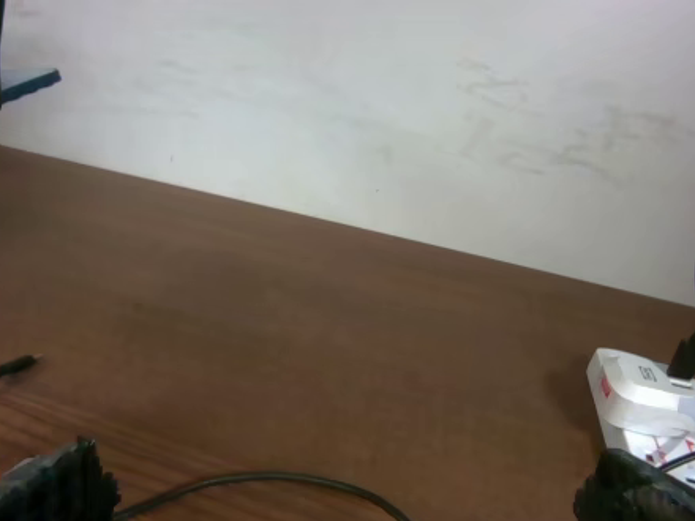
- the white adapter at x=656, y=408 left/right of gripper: Right.
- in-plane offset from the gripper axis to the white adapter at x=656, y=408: Right 0.20 m and down 0.14 m.
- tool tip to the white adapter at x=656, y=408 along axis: 0.20 m.
